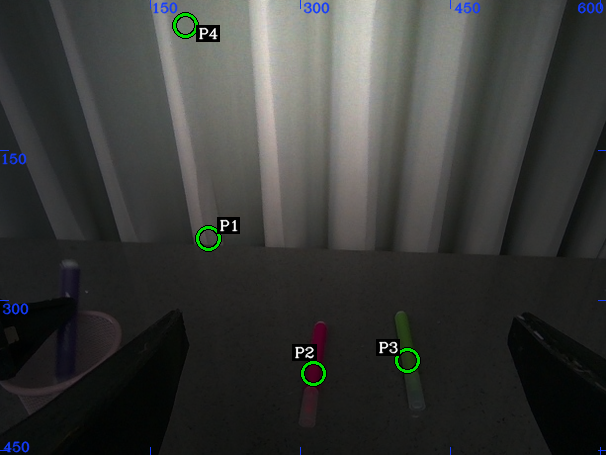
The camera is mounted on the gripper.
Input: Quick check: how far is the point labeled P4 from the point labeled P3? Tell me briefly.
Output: Close to 0.482 m.
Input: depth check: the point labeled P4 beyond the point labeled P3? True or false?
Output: True.
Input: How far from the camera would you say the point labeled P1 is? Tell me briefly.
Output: The point labeled P1 sits about 0.665 m away.
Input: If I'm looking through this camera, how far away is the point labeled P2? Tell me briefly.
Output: Around 0.406 m.
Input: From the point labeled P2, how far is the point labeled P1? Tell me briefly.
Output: Best guess: 0.337 m.
